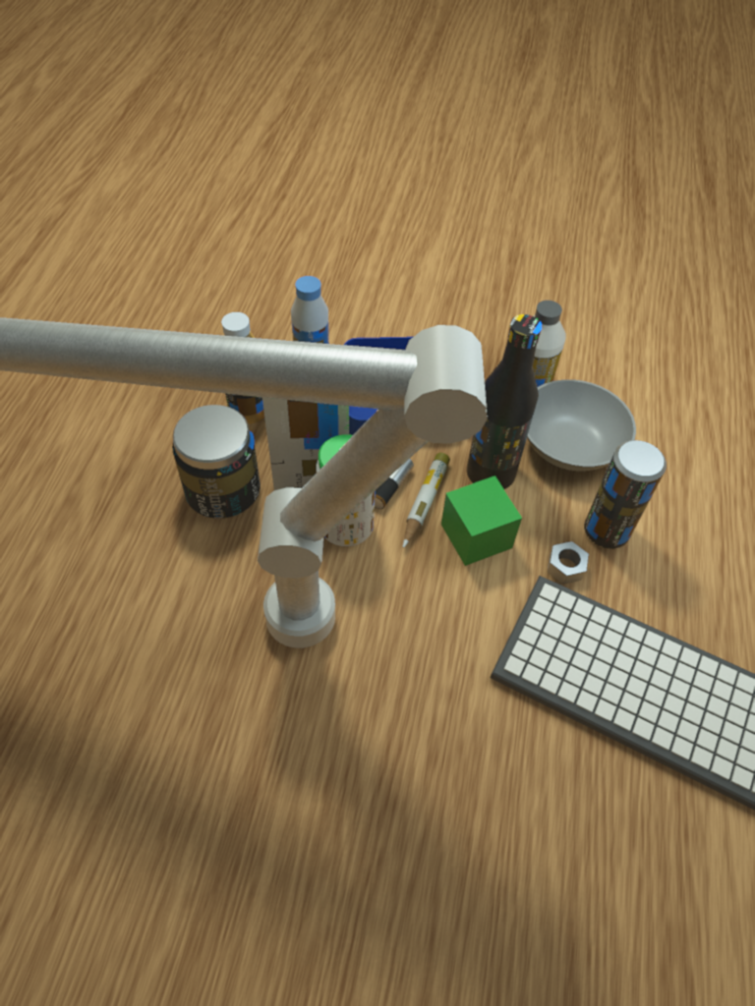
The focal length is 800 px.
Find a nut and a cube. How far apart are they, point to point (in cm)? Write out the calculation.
Nut: pixel (572, 555), depth ≈ 88.3 cm
Cube: pixel (480, 520), depth ≈ 84.6 cm
Offset in the image plane ≈ 11.4 cm
Depth offset = 88.3 − 84.6 = 3.7 cm
Straight-line distance = √(offset in the image plane² + depth offset²) = √(11.4² + 3.7²) = 12.0 cm
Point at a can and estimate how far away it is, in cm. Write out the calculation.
Position in the image: (624, 493)
Edges: (601, 483), (646, 506)
Span in pixels = √((646 − 601)² + (506 − 483)²) = 51 px
True span ≈ 5.2 cm
Distance from the camera = focal length × true span ÷ span in pixels = 800 × 5.2 ÷ 51 = 81.6 cm
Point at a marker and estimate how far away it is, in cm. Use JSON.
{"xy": [426, 495], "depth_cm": 91.4}
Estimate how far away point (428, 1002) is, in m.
0.64
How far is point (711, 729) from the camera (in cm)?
76.5
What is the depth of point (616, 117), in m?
1.44
